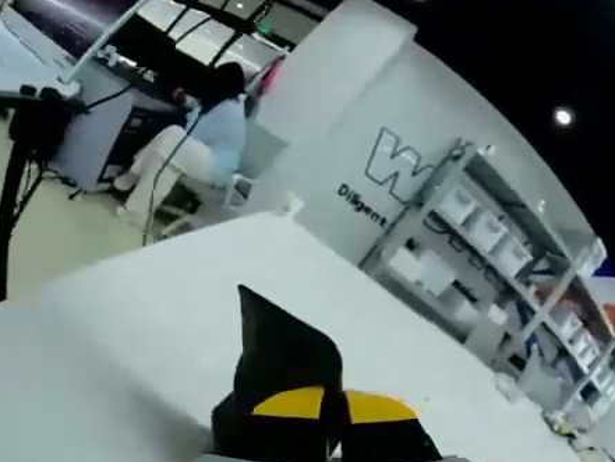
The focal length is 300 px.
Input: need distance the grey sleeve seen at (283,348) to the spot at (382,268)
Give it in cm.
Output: Roughly 202.8 centimeters.
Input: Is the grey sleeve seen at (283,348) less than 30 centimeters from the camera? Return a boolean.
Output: True
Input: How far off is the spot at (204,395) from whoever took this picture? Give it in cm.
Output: Roughly 20.0 centimeters.
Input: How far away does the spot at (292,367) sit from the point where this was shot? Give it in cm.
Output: Roughly 12.3 centimeters.
